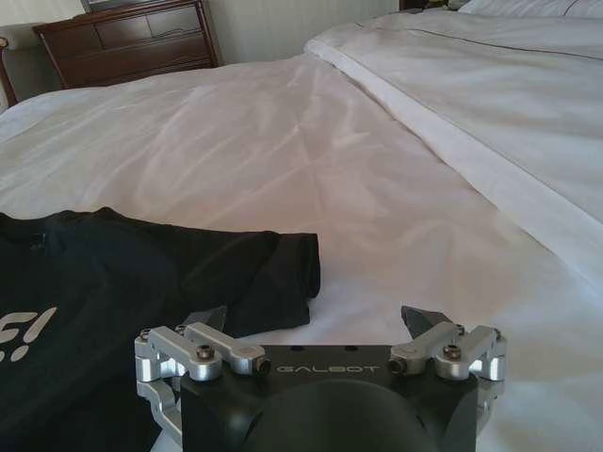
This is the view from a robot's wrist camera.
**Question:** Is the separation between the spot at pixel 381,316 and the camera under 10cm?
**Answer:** no

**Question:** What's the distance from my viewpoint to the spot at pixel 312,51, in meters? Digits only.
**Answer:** 1.310

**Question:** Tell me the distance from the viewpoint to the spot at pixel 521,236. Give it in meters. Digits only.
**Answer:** 0.292

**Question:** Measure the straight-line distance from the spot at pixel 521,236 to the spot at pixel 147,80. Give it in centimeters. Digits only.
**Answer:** 126.5

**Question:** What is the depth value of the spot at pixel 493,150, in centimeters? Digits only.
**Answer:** 35.3

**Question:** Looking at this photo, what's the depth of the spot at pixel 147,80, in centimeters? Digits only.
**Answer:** 123.1

